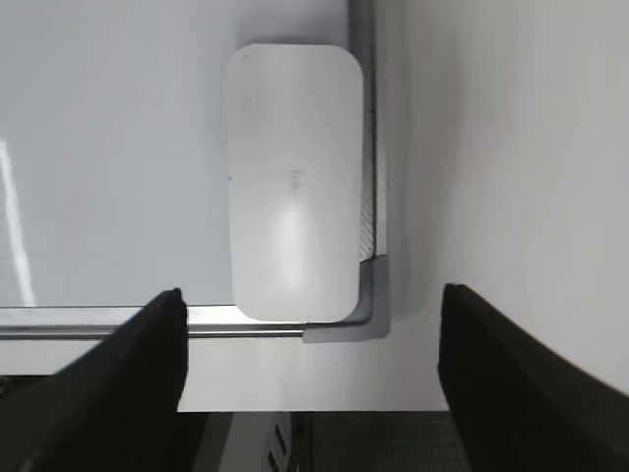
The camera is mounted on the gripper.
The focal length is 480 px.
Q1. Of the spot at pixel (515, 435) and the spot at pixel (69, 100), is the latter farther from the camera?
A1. Yes.

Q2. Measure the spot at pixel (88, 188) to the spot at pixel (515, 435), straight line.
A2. 24.2cm.

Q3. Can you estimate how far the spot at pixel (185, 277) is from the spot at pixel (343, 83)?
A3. 13.7cm.

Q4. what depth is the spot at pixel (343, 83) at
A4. 22.3cm.

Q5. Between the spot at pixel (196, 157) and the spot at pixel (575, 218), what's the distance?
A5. 20.6cm.

